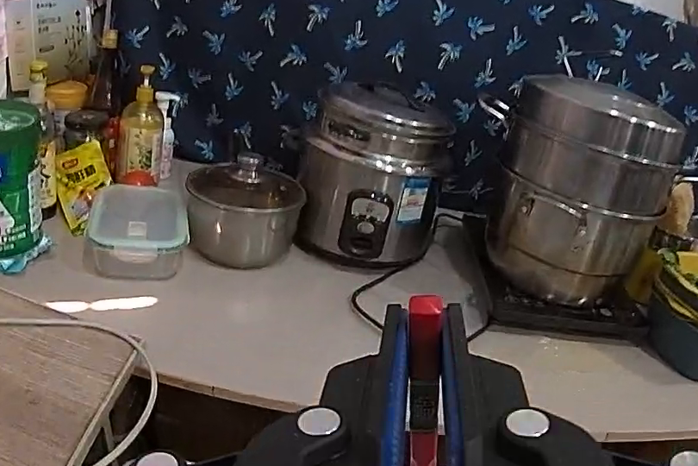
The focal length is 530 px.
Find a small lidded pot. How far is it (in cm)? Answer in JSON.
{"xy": [245, 208], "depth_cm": 72.3}
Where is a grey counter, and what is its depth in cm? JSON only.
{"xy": [283, 318], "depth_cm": 66.9}
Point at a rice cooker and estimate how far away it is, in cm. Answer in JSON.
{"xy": [374, 190], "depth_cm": 79.1}
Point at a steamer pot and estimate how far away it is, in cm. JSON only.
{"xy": [581, 190], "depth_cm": 72.6}
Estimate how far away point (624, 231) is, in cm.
74.4
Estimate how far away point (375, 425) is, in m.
0.080
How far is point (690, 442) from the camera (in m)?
0.772
